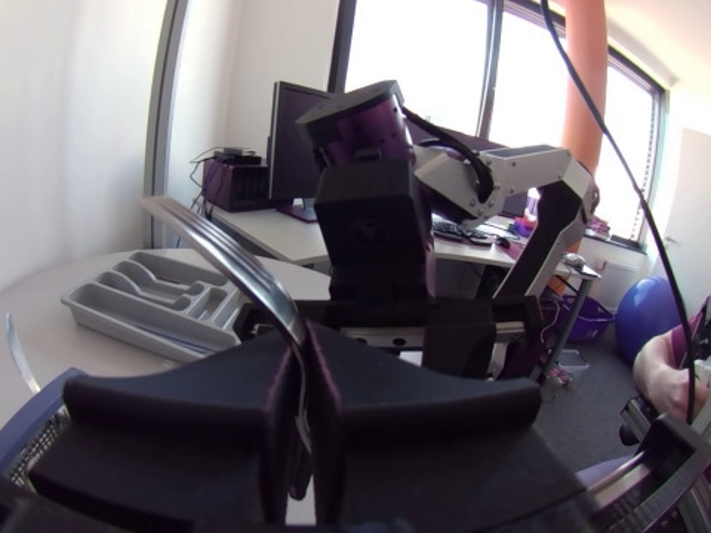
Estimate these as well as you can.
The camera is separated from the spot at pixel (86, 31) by 51.2cm.
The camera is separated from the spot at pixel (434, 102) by 216.1cm.
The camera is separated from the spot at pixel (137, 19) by 70.7cm.
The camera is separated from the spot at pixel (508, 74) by 210.9cm.
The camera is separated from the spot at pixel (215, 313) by 57.2cm.
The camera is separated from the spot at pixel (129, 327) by 44.8cm.
